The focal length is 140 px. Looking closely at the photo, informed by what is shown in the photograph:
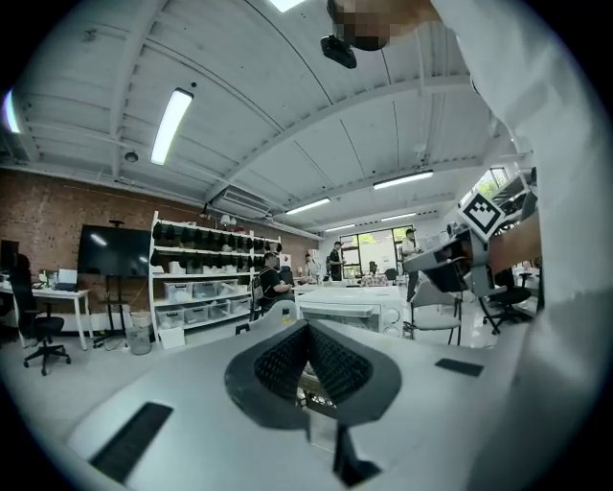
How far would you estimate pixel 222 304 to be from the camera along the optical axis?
245.9 cm

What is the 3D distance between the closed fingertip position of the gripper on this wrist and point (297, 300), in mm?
538

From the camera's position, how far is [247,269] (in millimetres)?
3132

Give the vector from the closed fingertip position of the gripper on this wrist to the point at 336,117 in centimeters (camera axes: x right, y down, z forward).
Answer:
(37.7, -161.8, 125.1)

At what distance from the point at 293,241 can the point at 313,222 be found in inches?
42.44

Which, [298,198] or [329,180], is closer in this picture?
[329,180]

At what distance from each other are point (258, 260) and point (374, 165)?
3276 millimetres

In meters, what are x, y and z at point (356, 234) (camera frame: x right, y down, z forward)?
(1.992, -0.522, 5.313)

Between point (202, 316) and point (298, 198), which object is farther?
point (298, 198)

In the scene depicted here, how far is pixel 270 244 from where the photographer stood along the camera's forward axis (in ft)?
13.022

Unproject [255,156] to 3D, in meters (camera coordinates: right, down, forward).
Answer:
(-0.766, -1.427, 1.976)

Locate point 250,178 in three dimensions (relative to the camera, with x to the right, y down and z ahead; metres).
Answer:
(-1.126, -1.449, 2.752)

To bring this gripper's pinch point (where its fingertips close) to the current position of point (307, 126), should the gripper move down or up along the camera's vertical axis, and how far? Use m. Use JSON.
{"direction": "up", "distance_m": 1.567}

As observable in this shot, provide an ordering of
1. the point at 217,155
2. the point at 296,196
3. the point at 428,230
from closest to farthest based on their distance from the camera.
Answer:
the point at 217,155
the point at 296,196
the point at 428,230

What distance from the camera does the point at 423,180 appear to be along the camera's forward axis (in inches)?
109.45

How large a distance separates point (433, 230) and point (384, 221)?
6.574ft

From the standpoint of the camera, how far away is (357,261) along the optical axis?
16.997 ft

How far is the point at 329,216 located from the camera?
5.166 meters

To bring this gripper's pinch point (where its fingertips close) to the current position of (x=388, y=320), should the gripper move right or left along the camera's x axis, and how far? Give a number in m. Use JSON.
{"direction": "right", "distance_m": 0.271}

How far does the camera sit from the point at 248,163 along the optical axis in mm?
2053

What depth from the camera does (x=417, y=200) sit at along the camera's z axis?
3.766m

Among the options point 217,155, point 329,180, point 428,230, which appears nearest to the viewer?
point 217,155

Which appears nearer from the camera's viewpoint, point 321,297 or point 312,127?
point 321,297

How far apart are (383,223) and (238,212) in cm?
488.6

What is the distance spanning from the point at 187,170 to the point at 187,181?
419 millimetres

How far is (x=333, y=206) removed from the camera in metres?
4.401

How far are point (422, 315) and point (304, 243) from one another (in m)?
5.219
